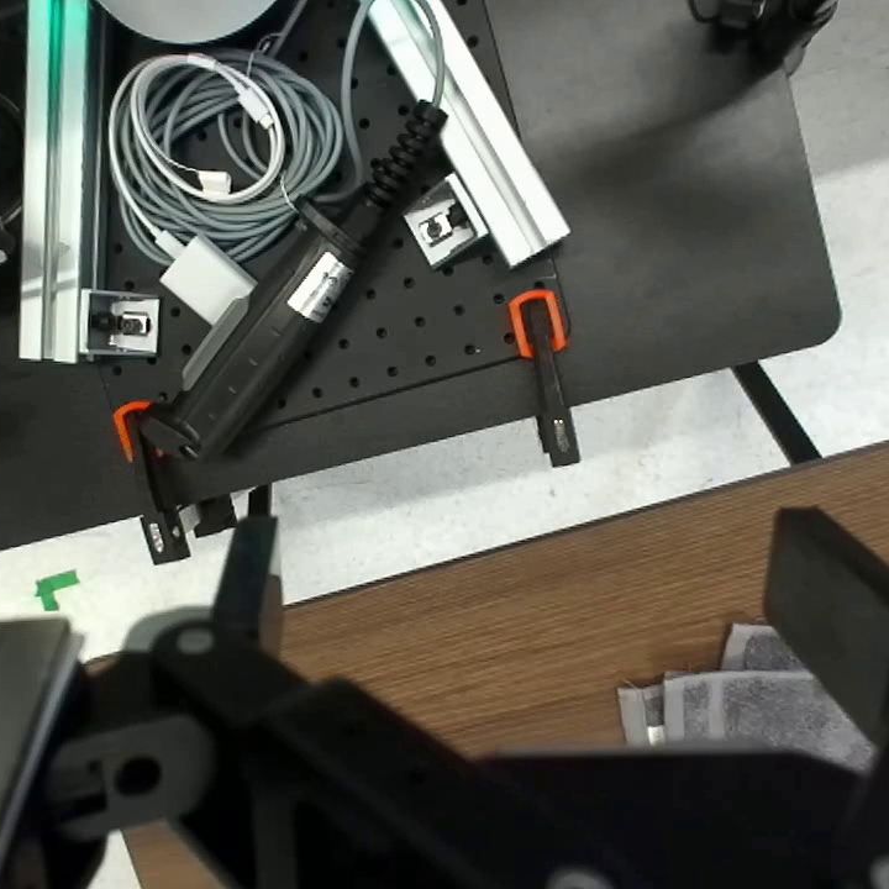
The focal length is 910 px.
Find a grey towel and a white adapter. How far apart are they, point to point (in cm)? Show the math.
Grey towel: pixel (772, 710), depth ≈ 58.4 cm
White adapter: pixel (209, 279), depth ≈ 56.8 cm
Offset across the image ≈ 45.3 cm
Depth offset = 58.4 − 56.8 = 1.6 cm
Total distance = √(offset across the image² + depth offset²) = √(45.3² + 1.6²) = 45.3 cm
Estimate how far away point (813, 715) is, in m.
0.581
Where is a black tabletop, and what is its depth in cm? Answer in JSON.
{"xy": [685, 236], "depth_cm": 56.4}
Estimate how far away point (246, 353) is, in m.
0.552
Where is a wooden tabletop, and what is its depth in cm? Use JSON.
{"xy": [451, 642], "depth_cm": 62.6}
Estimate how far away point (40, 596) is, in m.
1.434
